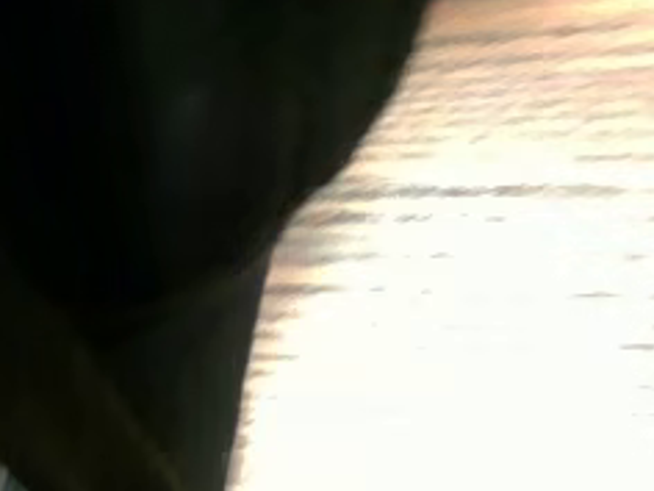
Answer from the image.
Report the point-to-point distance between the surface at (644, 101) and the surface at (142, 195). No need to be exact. Approximately 7 centimetres.
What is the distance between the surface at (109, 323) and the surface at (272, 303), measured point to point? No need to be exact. Just about 3 centimetres.
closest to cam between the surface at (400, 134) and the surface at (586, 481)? The surface at (400, 134).
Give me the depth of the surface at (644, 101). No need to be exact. Roughly 13 centimetres.
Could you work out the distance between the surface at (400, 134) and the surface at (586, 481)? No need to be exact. Estimated: 7 centimetres.
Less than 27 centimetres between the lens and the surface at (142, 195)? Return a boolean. true
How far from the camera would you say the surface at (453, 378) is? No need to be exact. The camera is 15 centimetres from the surface at (453, 378).
